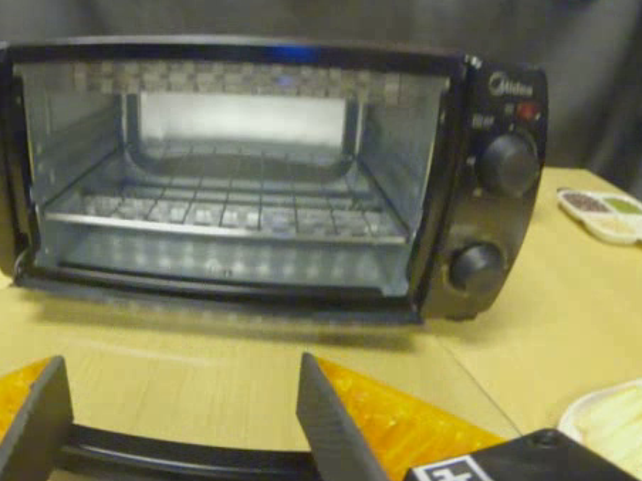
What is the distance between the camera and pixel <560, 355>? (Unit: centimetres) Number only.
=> 32.3
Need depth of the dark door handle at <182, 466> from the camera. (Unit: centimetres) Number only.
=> 12.7
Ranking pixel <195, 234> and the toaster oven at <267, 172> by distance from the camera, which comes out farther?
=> toaster oven at <267, 172>
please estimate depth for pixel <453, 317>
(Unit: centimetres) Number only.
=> 35.8
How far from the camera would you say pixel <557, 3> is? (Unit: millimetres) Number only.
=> 651
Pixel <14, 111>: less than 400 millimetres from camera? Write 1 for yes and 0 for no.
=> 1
